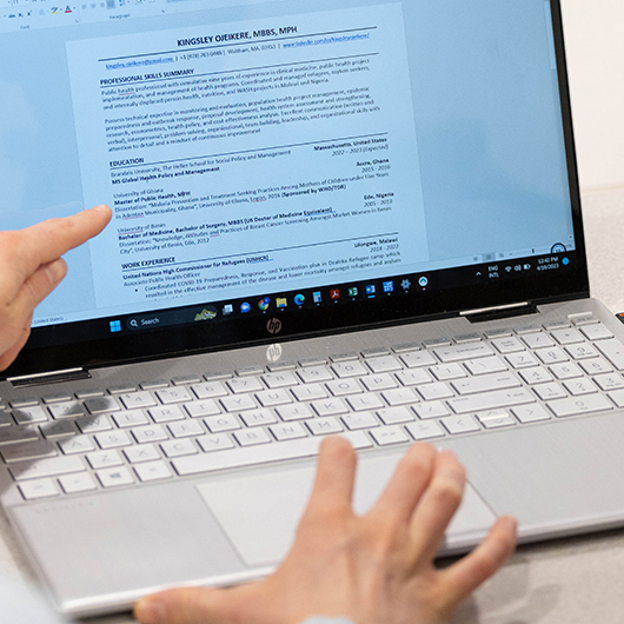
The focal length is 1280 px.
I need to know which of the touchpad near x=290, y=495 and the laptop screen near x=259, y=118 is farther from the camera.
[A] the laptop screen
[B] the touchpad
A
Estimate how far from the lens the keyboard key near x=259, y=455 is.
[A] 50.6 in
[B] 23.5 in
B
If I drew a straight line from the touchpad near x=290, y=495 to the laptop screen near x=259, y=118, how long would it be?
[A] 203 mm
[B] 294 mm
A
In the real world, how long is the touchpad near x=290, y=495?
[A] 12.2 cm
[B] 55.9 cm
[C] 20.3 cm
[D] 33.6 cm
A
